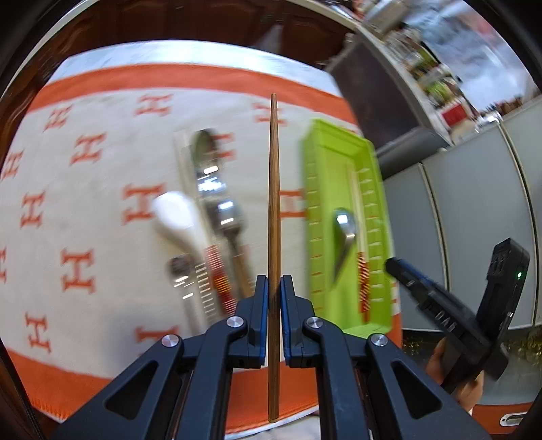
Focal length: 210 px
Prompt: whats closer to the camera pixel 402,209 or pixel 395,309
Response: Pixel 395,309.

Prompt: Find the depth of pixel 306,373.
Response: 0.215 m.

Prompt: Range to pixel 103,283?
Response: 0.157 m.

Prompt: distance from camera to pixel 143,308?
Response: 0.169 m.

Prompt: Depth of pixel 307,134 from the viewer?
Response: 0.273 m.

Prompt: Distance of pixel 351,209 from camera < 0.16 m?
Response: No.

